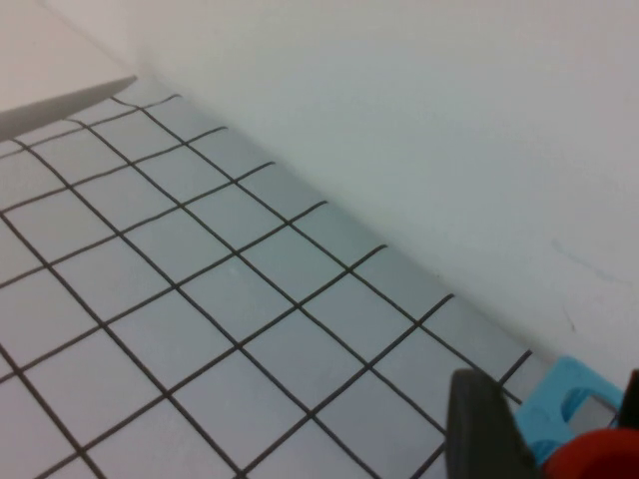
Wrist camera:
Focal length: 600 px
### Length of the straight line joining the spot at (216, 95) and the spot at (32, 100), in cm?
12.9

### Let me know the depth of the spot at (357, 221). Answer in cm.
35.9

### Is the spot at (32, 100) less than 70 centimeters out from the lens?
Yes

